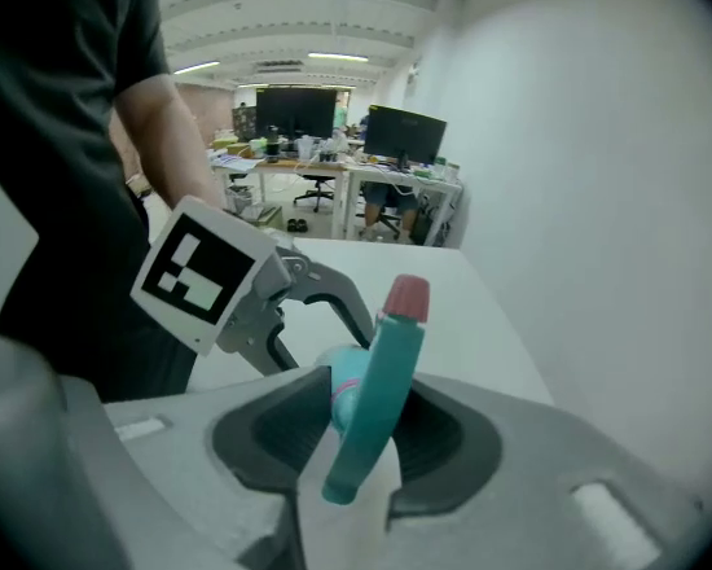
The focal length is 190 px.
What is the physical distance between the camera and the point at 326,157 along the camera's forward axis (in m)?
1.187

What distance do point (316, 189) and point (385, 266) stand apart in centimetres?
281.3

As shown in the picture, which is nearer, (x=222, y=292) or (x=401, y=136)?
(x=222, y=292)

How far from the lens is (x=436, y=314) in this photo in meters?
0.389

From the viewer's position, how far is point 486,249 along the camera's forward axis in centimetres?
126.3

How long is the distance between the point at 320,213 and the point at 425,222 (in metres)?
1.303

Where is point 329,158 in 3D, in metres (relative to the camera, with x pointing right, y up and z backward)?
(-0.190, 0.881, -1.197)

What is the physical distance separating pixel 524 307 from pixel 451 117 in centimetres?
190.7

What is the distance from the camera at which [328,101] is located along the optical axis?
1.068 metres

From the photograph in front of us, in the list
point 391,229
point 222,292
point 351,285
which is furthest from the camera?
point 391,229

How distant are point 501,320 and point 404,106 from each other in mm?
3181

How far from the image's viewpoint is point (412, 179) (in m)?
1.284

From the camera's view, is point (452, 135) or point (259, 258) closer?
point (259, 258)

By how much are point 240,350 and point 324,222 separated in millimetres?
2196

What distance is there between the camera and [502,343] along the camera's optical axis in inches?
13.74

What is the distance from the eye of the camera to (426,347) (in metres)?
0.331

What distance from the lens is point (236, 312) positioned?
0.434ft

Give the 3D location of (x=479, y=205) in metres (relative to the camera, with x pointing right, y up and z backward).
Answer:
(0.963, 0.607, -1.283)

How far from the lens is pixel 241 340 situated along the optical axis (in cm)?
14.8

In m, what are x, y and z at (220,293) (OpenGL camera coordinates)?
(-0.085, -0.006, -0.109)

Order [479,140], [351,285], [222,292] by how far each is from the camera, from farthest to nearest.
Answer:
[479,140] > [351,285] > [222,292]

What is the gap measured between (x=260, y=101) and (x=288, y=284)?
177.2 cm

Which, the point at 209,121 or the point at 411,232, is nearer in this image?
the point at 411,232
